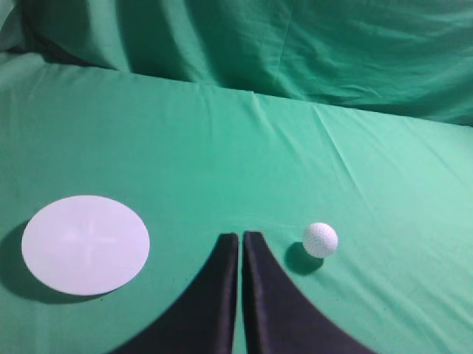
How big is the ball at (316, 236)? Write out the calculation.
Actual size ≈ 3.9 cm
Endpoints: (307, 227), (332, 252)
Size in pixels = √((332 − 307)² + (252 − 227)²) = 35 px
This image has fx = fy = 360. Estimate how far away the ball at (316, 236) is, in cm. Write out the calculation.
Depth = focal length × actual size / size in pixels = 360 × 3.9 / 35 = 40.1 cm
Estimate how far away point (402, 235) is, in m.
0.497
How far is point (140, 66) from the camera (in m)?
0.712
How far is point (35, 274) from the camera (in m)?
0.326
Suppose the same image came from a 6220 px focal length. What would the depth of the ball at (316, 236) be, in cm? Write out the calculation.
Depth = focal length × actual size / size in pixels = 6220 × 3.9 / 35 = 693.1 cm
